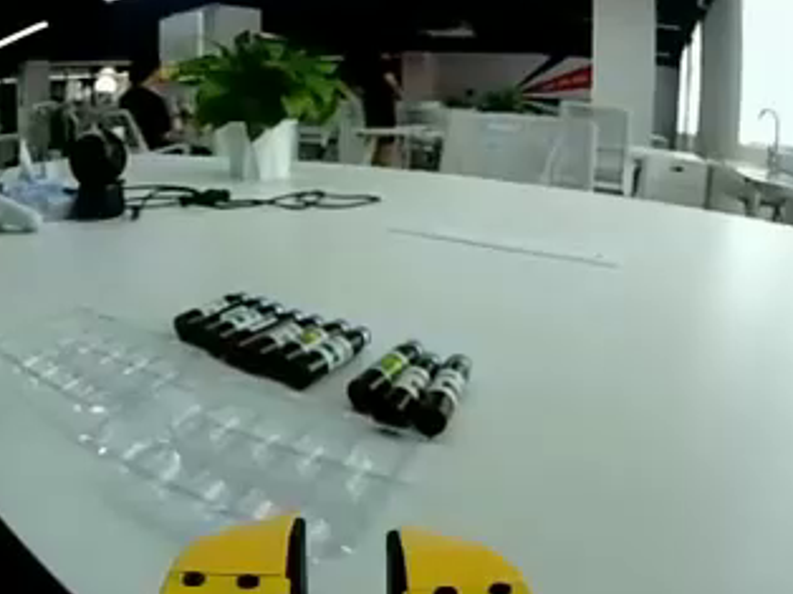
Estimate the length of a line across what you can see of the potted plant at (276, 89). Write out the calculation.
Physical size ≈ 26.8 cm
Endpoints: (216, 129), (322, 61)
Size in the image = √((322 - 216)² + (129 - 61)²) = 126 px
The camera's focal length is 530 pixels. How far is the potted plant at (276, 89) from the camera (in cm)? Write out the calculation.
Depth = focal length × physical size / size in the image = 530 × 26.8 / 126 = 112.7 cm
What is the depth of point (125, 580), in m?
0.158
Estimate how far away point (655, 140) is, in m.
5.362
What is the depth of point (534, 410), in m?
0.288
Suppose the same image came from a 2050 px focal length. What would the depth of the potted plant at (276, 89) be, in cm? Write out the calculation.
Depth = focal length × physical size / size in the image = 2050 × 26.8 / 126 = 436.0 cm
